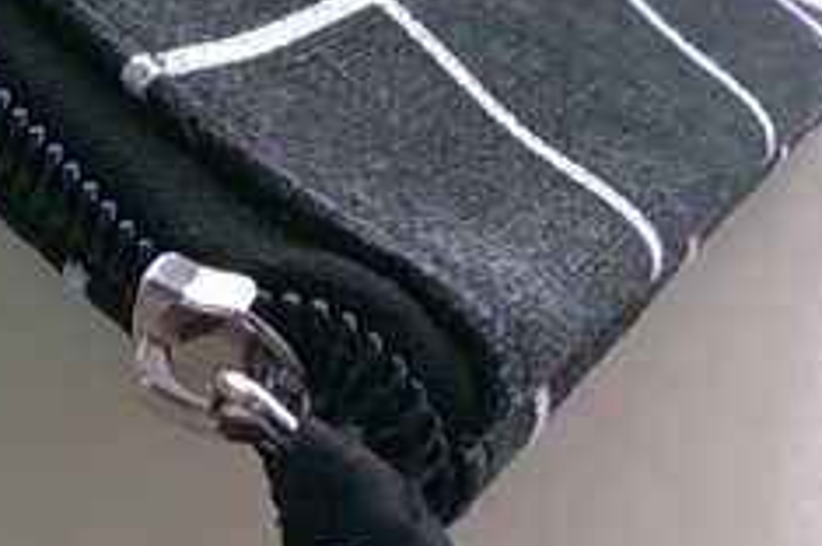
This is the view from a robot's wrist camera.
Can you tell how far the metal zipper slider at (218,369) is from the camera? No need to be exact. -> 9cm, roughly.
